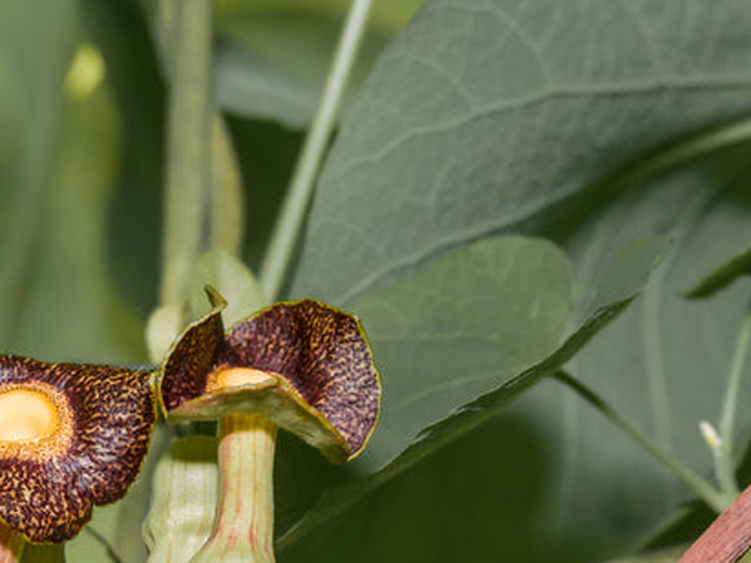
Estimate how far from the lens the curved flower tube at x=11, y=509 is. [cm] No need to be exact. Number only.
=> 16
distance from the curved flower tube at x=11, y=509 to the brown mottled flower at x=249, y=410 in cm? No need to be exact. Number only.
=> 2
